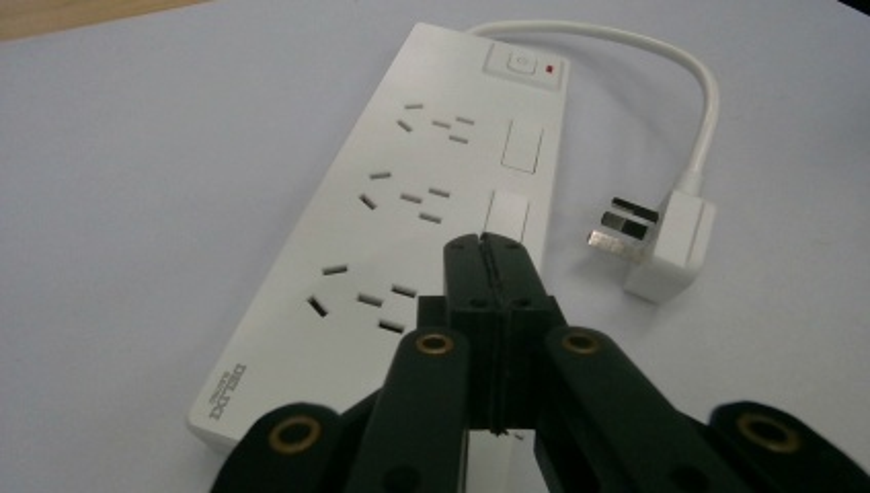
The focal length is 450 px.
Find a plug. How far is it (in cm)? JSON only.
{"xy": [665, 251], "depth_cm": 15.2}
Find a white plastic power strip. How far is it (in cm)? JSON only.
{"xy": [442, 173], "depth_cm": 17.2}
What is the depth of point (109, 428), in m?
0.132
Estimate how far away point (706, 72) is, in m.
0.209
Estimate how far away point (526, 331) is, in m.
0.078
